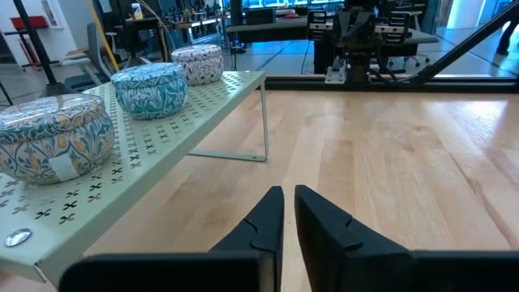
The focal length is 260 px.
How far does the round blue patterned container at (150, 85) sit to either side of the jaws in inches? left by 4.0 inches
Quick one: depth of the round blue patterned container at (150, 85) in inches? roughly 8.3 inches
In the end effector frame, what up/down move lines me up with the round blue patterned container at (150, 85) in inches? up by 1.2 inches
